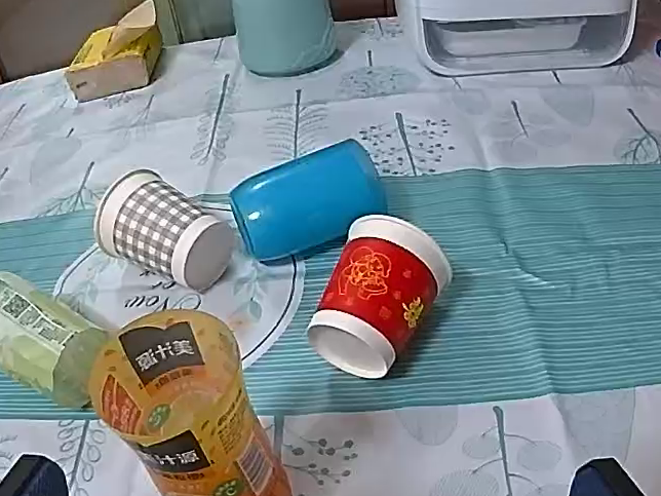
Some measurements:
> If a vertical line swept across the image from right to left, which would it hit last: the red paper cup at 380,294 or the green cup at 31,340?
The green cup
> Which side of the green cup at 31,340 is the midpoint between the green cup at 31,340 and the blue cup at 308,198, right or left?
Right
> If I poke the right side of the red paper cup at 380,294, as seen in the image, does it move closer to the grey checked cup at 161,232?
Yes
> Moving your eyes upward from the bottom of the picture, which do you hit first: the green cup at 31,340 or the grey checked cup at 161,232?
The green cup
